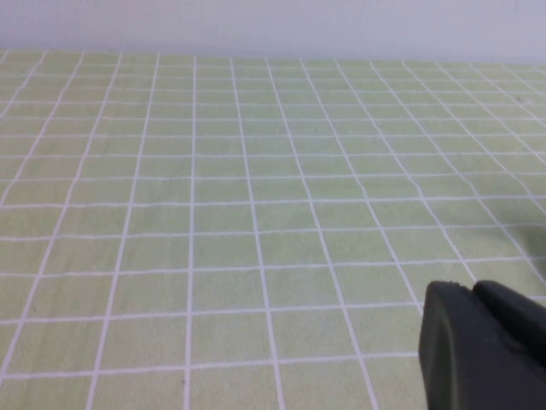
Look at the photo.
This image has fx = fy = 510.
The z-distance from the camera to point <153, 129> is 547 mm.
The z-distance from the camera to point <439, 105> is 651 mm.
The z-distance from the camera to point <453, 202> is 450 mm.
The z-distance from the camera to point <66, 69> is 680 mm.
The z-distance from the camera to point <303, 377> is 289 mm.
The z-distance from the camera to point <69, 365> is 289 mm.
